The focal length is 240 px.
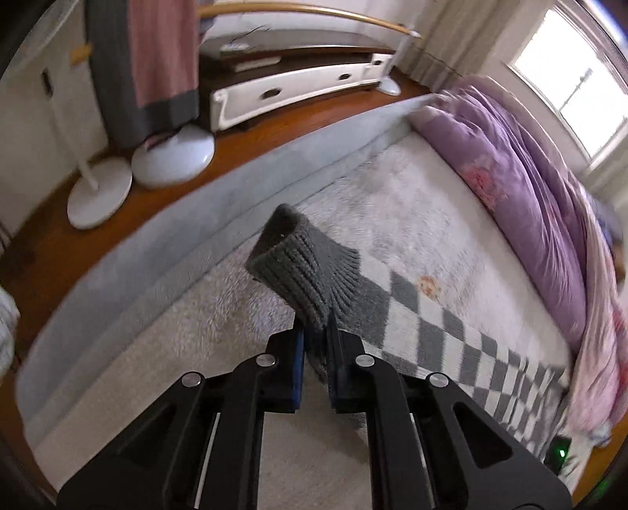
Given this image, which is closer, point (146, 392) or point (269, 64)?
point (146, 392)

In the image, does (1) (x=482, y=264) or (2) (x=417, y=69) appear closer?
(1) (x=482, y=264)

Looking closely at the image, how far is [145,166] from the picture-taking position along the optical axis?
72.4 centimetres

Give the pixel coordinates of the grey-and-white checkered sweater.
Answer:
[451, 334]

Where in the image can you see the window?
(569, 79)

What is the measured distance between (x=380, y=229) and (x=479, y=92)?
0.858 m

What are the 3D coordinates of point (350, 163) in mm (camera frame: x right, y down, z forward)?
(50, -126, 319)

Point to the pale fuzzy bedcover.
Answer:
(412, 204)

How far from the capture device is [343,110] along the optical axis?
1.270 m

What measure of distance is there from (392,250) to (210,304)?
0.208m

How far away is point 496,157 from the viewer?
0.376 m

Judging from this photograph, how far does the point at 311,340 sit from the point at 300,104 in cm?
132.1

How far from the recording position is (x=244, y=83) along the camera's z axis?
0.715 meters

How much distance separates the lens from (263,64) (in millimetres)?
744

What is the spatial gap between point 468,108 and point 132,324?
77.0 cm

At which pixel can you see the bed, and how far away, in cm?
(130, 314), 17.4 cm

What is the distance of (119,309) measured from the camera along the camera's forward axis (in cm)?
17.7

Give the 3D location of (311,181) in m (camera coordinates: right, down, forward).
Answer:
(-0.004, -0.088, 0.285)

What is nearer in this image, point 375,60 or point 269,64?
point 269,64

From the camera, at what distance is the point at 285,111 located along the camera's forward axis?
1079mm

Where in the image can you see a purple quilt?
(522, 184)

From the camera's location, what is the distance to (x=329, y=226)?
0.861ft
